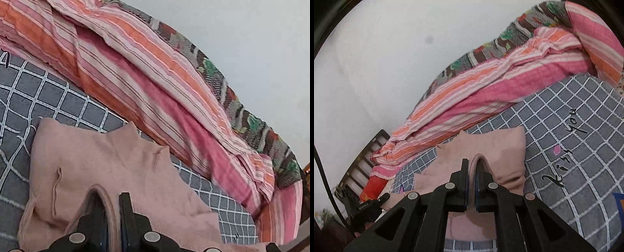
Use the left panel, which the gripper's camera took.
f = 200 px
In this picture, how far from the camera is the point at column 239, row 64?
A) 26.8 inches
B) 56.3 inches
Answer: A
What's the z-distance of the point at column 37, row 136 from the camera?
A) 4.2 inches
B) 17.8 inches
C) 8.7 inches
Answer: C
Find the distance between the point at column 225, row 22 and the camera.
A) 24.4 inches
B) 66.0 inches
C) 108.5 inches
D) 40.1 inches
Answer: A
